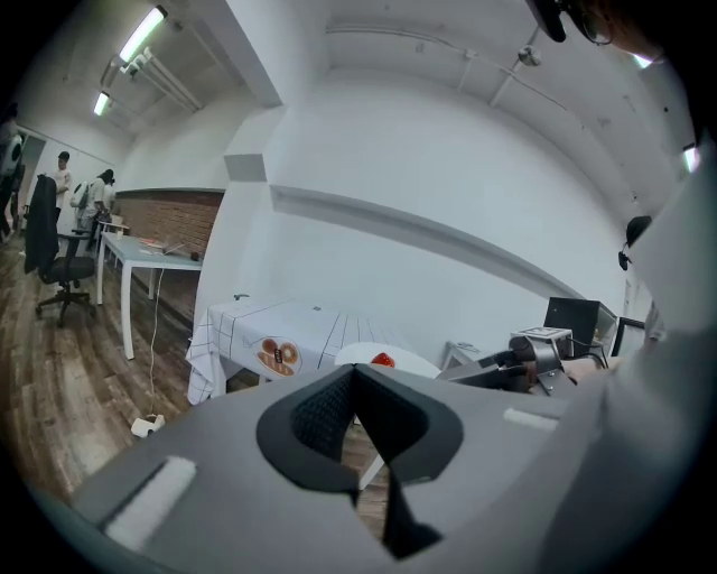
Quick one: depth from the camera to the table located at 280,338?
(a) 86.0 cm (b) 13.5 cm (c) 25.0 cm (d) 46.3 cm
(d) 46.3 cm

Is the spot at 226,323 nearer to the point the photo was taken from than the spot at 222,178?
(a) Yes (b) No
(a) Yes

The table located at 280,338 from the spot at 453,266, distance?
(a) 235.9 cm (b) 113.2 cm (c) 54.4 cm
(b) 113.2 cm

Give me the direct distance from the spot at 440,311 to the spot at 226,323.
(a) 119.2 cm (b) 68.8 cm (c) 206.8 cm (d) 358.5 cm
(a) 119.2 cm

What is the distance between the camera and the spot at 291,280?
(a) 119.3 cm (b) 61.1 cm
(a) 119.3 cm

